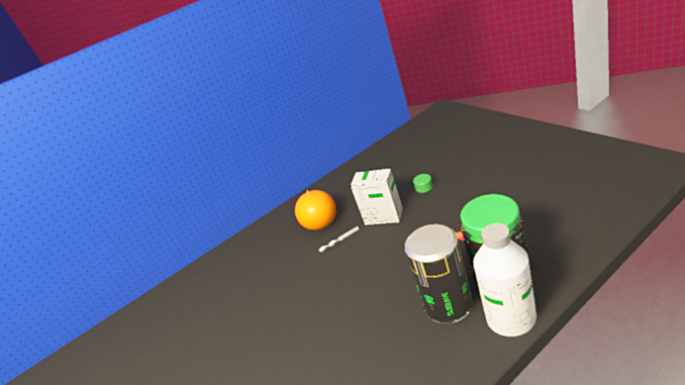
In this image, the depth of the box at <377, 197> is roughly 32.4 inches.
From the viewpoint of this photo, the spot at <410, 249> is 23.4 inches away.
The picture puts the cylinder at <423, 183> at a depth of 34.7 inches.
The distance separating the cylinder at <423, 183> and the can at <440, 273> is roughly 12.6 inches.
Relative to the camera, the spot at <102, 340> sits at a depth of 33.1 inches.
The spot at <158, 267> has a depth from the camera of 43.0 inches.
